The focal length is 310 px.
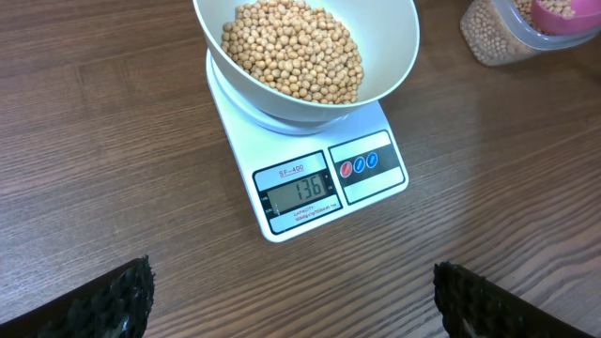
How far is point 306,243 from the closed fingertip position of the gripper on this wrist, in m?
0.178

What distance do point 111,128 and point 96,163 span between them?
0.032 metres

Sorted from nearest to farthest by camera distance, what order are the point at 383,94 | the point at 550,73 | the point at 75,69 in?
1. the point at 383,94
2. the point at 75,69
3. the point at 550,73

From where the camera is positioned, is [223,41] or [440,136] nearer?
[223,41]

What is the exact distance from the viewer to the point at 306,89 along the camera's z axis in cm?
24.2

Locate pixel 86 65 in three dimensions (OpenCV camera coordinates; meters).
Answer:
(-0.187, -0.091, 0.263)

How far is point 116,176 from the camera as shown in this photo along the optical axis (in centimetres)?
24.5

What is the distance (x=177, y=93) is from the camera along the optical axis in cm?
27.7

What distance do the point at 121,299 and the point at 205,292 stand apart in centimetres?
17.3

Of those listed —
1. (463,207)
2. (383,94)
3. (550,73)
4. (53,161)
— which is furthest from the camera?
(550,73)

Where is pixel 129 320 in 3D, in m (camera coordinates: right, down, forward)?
(-0.048, 0.042, 0.084)

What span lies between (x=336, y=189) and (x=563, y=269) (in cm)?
28.4

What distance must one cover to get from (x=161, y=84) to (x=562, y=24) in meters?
0.410

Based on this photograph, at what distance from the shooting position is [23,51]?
25.3 cm

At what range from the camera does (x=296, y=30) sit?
26.0 cm

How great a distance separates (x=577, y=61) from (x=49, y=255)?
26.31 inches

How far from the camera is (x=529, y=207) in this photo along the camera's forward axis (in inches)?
13.62

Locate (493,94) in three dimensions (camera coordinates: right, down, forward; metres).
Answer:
(0.243, -0.096, 0.381)

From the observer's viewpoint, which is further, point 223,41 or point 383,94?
point 223,41

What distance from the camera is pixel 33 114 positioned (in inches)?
9.52

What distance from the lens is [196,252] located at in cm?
24.5

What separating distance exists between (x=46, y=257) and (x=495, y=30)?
48.1 centimetres

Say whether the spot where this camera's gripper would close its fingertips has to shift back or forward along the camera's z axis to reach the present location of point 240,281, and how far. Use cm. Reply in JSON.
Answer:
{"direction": "forward", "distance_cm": 15.3}

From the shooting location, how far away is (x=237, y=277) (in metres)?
0.248

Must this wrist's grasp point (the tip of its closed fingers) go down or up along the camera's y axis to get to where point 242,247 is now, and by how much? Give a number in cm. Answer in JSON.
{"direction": "down", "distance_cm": 3.1}

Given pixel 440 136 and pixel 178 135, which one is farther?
pixel 440 136

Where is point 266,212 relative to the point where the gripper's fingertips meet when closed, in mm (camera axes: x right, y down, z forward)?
(-28, 1, 155)
